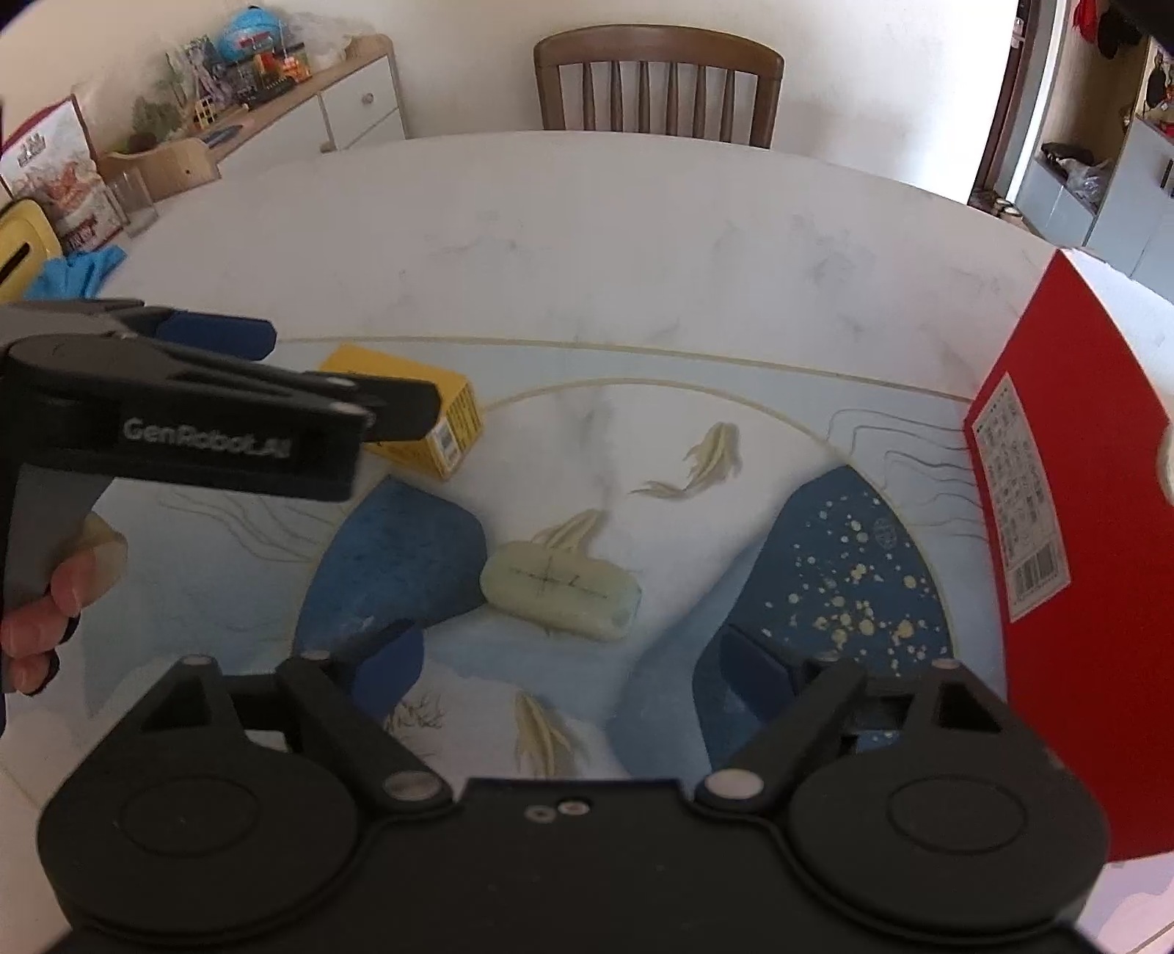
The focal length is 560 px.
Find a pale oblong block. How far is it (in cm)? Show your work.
Pixel: (560, 589)
Edge pixels: (483, 571), (636, 608)
Apparent size = sqrt((636 - 483)**2 + (608 - 571)**2) = 157 px
Actual size ~ 5.2 cm
Distance from the camera = focal length * actual size / apparent size = 560 * 5.2 / 157 = 18.5 cm
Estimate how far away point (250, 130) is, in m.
0.536
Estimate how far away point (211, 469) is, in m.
0.093
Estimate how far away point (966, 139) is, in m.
0.760
